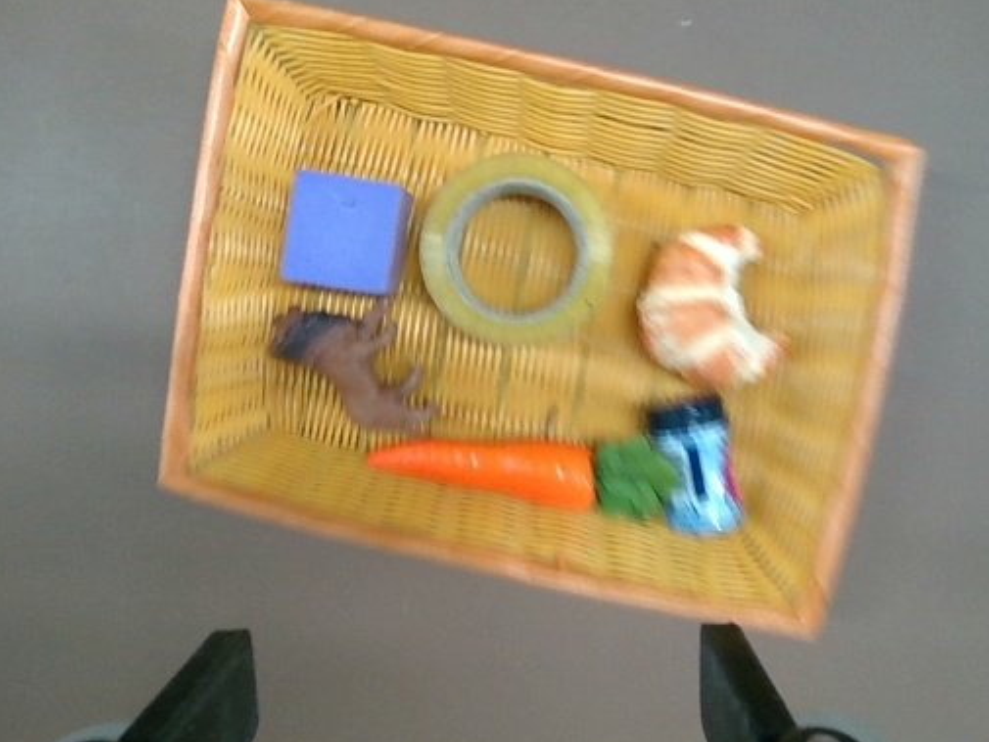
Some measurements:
which way from the croissant seen at (702, 333) are the jaws in the image, right or left?
left
Does the purple cube seen at (349, 222) need to move down or up in the image so that it reaches the basket seen at (318, 89)?
up
From the tape seen at (535, 177) to the purple cube seen at (349, 222): what is the 3D move in camera-relative left/right, up/down and forward/back? In inches, please.
4.1 to the left; 1.1 down; 0.6 back
Would a person carrying the tape seen at (535, 177) over to the basket seen at (318, 89) have to move it toward the right or the left side of the photo?
left
Which direction on screen, down or up, brings the croissant seen at (702, 333) to the tape seen at (535, 177)?
up
Would advancing the gripper 6 in along its pointing direction leave the fingertips short of the point level with the croissant seen at (702, 333)?
Yes.
